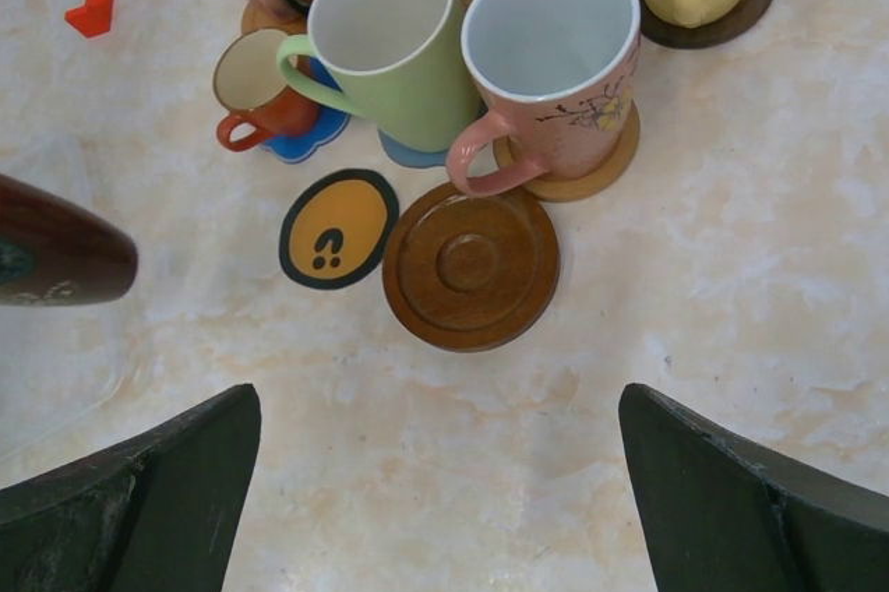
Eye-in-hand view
> An arrow in the image starts at the pink flowered cup located at (x=551, y=27) and ends at the pale green cup located at (x=387, y=17). Ignoring vertical movement, which way does it point, right or left?
left
> Sideways bump of the pink flowered cup located at (x=551, y=27) with the gripper: trailing edge is left or right, camera view?
left
